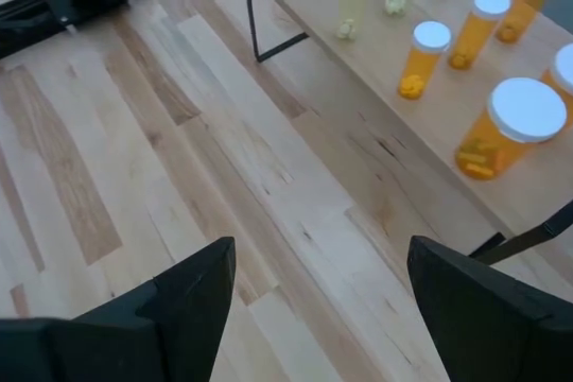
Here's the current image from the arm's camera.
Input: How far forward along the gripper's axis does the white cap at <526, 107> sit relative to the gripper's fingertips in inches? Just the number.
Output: 4.8
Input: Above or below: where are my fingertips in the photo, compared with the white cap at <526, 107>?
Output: below
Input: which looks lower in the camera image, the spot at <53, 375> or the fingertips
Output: the spot at <53, 375>
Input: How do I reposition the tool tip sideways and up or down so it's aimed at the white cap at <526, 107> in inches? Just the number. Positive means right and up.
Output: [+5.4, +1.2]
